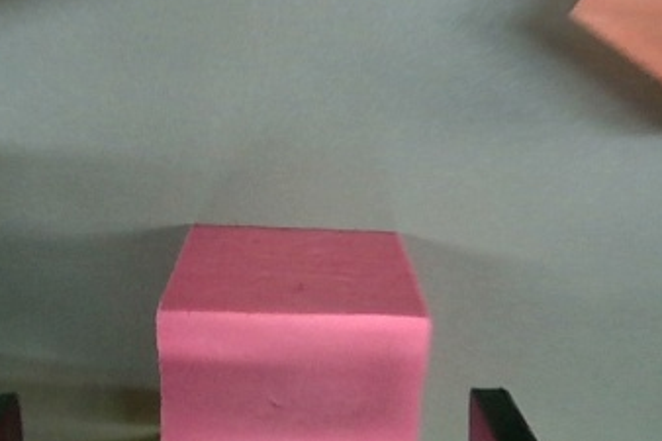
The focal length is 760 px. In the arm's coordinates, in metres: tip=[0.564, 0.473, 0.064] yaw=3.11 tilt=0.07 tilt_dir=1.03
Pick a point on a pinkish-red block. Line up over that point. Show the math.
Pinkish-red block: pixel (294, 379)
Going straight down, the gripper lands at: (247, 399)
Error right in the picture ≈ 0.011 m
Error up in the picture ≈ 0.004 m
Picture right, in the arm's axes = (cos(yaw), sin(yaw)) = (cos(3.11), sin(3.11)) = (-1.000, 0.032)
Picture up, in the arm's axes = (-sin(yaw), cos(yaw)) = (-0.032, -1.000)
Move = error right × picture right + error up × picture up = 0.011 × (-1.000, 0.032) + 0.004 × (-0.032, -1.000) = (-0.011, -0.004) m
Target = tip + move = (0.564, 0.473) + (-0.011, -0.004) = (0.553, 0.469) m
Distance to move = √((-0.011)² + (-0.004)²) = 0.012 m
Lined up before the move (within 0.02 m)? 0.012 < 0.02, so yes
